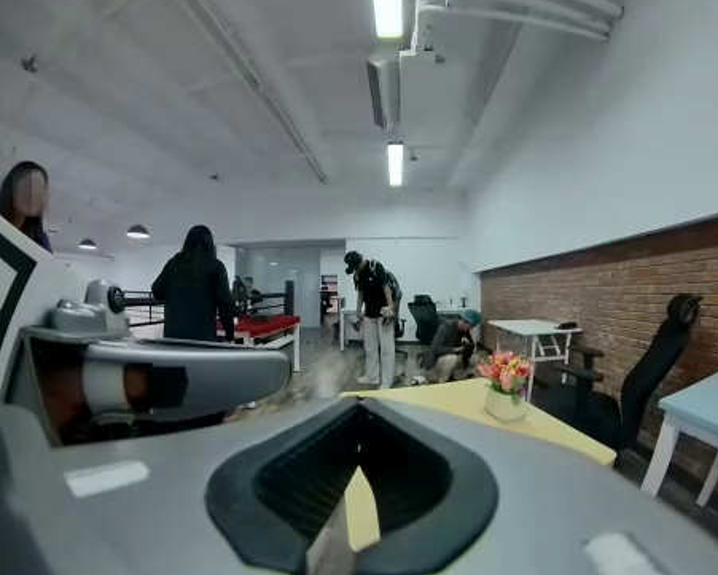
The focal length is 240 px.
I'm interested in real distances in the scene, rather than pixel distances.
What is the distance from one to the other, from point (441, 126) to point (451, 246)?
91.61 inches

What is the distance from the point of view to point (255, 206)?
499.4cm

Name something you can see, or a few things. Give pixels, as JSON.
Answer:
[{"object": "table", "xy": [524, 427]}]

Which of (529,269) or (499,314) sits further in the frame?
(499,314)

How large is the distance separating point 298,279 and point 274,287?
2.100 ft

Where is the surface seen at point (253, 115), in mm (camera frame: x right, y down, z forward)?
(-1502, -2431, 2808)

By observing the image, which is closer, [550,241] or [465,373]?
[550,241]

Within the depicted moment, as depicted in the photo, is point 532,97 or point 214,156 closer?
point 532,97

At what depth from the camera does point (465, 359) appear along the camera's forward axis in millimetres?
2394

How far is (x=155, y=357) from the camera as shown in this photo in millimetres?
101

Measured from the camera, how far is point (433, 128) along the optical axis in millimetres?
2786

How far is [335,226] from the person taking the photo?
4800 mm

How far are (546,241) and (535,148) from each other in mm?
984

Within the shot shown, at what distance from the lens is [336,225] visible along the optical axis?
4.798 meters

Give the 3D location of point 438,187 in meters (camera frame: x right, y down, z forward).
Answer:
(1.603, -2.018, 4.480)

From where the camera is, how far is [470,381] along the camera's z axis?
2.942 feet

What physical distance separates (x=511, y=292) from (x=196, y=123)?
5.266m

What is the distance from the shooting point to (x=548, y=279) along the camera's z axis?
7.078 ft
